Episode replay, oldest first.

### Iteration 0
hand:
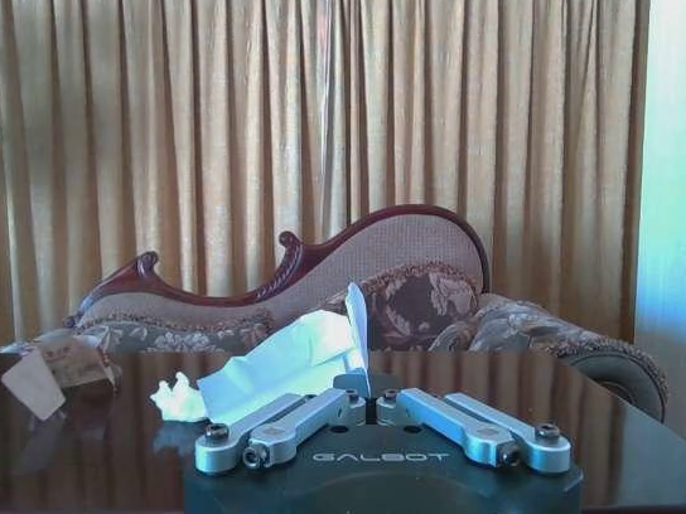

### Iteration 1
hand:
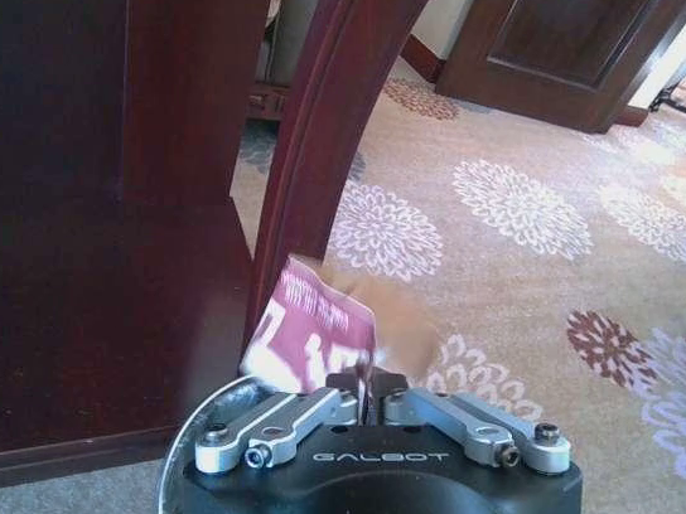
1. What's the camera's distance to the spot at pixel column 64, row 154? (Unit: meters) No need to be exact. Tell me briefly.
It's about 0.7 metres away.
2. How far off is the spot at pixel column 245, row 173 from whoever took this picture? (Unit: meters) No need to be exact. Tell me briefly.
1.1 metres, roughly.
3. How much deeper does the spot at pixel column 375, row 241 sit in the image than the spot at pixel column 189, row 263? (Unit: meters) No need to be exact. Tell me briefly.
Depth difference is 0.3 metres.
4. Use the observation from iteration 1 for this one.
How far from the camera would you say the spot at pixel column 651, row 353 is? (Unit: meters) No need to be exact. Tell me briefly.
Depth: 1.1 metres.
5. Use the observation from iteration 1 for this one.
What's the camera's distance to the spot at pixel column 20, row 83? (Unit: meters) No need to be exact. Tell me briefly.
The camera is 0.6 metres from the spot at pixel column 20, row 83.
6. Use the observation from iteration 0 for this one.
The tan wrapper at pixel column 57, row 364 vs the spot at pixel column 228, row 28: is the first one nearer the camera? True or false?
true
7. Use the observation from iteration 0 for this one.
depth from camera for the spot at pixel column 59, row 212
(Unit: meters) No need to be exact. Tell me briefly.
Maybe 2.5 metres.
